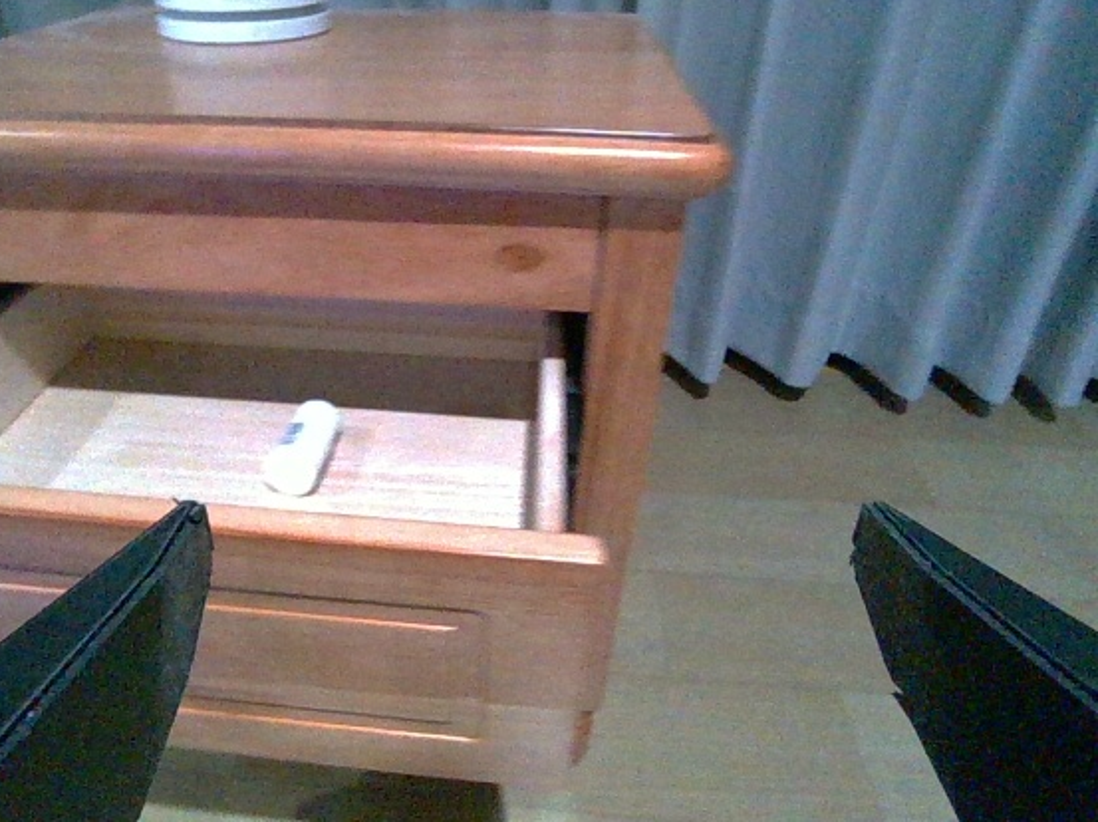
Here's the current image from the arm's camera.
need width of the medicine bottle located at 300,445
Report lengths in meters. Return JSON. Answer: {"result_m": 0.033}
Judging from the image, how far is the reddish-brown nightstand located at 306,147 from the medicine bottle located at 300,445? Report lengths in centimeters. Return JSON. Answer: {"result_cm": 18.1}
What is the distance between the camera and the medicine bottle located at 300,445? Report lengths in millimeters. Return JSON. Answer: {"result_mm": 460}
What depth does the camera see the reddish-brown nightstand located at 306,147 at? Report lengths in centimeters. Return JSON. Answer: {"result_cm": 35.7}
